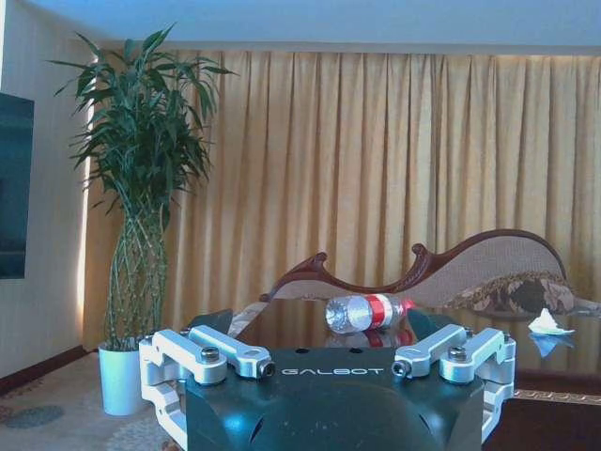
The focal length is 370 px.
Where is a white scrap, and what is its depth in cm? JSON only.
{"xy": [549, 324], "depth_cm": 69.5}
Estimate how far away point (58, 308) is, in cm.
249.4
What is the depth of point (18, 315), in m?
2.18
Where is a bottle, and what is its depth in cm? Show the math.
Position in the image: (366, 313)
Endpoints: (367, 294), (371, 329)
Apparent size = √((371 − 367)² + (329 − 294)²) = 35 px
Real size ≈ 6.3 cm
Depth = focal length × real size ÷ apparent size = 370 × 6.3 ÷ 35 = 66.6 cm
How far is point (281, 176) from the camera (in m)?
2.66
